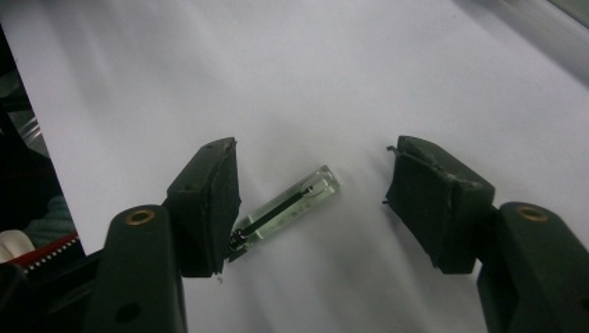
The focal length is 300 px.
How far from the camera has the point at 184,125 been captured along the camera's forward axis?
0.137 m

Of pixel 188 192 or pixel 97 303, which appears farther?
pixel 188 192

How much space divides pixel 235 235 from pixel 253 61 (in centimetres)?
7.5

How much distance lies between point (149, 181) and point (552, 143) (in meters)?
0.154

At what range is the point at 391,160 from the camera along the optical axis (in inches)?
4.29

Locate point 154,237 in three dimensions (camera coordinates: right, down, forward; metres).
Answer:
(-0.029, 0.015, 0.062)

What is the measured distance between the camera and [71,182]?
14.8 centimetres

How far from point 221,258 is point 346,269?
0.046m

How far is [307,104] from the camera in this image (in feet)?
0.402

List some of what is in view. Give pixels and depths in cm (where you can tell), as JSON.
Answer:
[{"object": "white table sheet", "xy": [347, 68], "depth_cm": 12.1}, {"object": "small clear glass component", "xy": [292, 208]}]

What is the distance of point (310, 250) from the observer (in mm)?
109

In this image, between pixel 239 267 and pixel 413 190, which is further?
pixel 239 267

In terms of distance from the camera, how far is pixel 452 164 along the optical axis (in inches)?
2.94

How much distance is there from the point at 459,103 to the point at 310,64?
0.059 meters

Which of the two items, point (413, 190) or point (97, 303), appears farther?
point (413, 190)

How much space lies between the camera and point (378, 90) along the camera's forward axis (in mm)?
116

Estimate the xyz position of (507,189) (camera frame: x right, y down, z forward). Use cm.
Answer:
(6.9, 0.8, 9.7)

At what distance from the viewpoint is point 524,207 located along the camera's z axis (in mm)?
68
